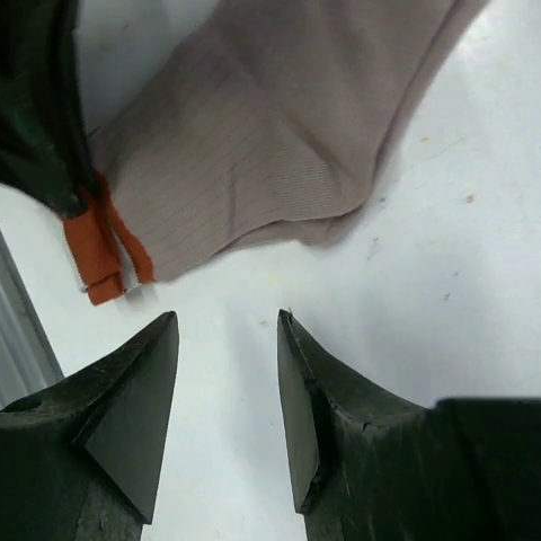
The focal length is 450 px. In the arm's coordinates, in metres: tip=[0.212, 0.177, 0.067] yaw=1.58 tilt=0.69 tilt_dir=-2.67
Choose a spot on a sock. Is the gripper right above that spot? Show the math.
Sock: pixel (258, 140)
Going straight down, the gripper lands at: (275, 277)
Offset right in the picture ≈ -0.008 m
Offset up in the picture ≈ 0.060 m
Picture right, in the arm's axes = (cos(yaw), sin(yaw)) = (cos(1.58), sin(1.58)) = (-0.009, 1.000)
Picture up, in the arm's axes = (-sin(yaw), cos(yaw)) = (-1.000, -0.009)
Move = offset right × picture right + offset up × picture up = -0.008 × (-0.009, 1.000) + 0.060 × (-1.000, -0.009) = (-0.060, -0.009) m
Goal = tip + move = (0.212, 0.177) + (-0.060, -0.009) = (0.152, 0.168) m
Distance to move = √((-0.060)² + (-0.009)²) = 0.061 m
Lined up (within 0.02 m)? 0.061 ≥ 0.02, so no
